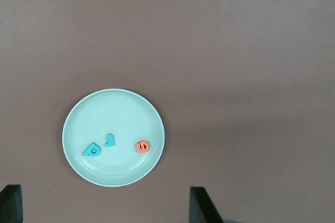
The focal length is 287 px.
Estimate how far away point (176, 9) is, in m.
0.546
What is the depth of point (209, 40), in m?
0.559
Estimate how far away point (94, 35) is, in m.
0.544
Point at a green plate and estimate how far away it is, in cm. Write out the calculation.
Position in the image: (111, 111)
Opposite edges: (62, 138), (165, 138)
Size in the image = 165 − 62 = 103 px
True size ≈ 19.9 cm
Depth = focal length × true size / size in the image = 287 × 19.9 / 103 = 55.4 cm
